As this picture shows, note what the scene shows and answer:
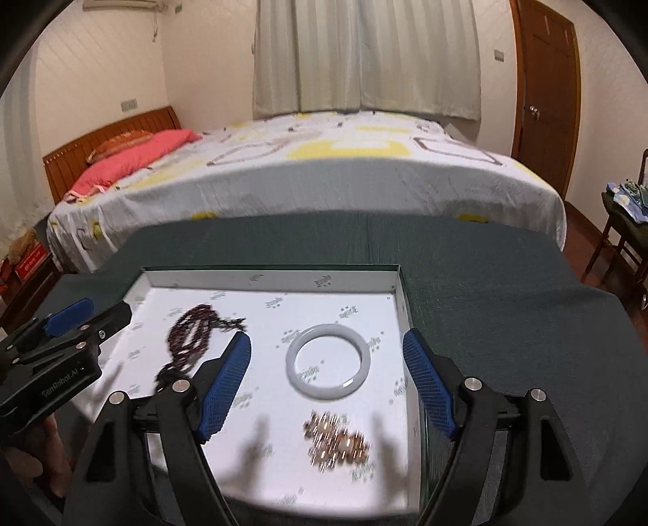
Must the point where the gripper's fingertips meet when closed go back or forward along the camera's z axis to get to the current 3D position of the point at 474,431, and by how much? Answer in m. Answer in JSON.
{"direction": "back", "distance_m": 0.080}

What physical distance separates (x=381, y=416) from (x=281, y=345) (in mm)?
106

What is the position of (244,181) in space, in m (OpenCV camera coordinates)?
(-0.168, -0.183, 0.464)

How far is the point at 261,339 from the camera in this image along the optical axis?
21.7 cm

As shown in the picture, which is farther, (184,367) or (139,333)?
(139,333)

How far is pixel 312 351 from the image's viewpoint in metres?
0.205

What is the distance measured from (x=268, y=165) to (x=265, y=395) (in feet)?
1.373

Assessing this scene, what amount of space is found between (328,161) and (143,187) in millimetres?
545

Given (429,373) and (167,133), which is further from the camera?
(167,133)

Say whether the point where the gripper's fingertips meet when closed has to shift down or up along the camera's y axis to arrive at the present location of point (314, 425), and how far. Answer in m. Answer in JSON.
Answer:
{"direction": "down", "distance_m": 0.067}

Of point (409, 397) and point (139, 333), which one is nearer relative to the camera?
point (409, 397)

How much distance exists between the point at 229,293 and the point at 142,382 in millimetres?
144

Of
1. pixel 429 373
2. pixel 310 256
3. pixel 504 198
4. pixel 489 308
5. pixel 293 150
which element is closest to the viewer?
pixel 429 373

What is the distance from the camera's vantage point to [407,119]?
1.170 m

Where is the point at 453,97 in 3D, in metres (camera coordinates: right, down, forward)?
(0.875, -1.199, 1.236)

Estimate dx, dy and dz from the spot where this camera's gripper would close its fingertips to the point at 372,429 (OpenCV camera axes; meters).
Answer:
(0.031, 0.076, 0.019)

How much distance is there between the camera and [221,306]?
251mm

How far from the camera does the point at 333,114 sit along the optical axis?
4.648 ft

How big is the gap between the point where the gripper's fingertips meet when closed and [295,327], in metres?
0.103

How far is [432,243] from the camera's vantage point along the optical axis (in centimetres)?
34.3

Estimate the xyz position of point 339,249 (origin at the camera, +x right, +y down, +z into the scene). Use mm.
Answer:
(17, -30, 349)

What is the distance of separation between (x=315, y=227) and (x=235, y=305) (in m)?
0.202

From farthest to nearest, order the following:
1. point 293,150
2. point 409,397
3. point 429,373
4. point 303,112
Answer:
point 303,112 → point 293,150 → point 409,397 → point 429,373

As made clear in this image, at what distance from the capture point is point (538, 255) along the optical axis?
0.293 m

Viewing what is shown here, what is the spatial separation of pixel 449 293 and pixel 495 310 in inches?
2.24

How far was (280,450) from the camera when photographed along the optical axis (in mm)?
140

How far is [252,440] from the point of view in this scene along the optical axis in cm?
14.5
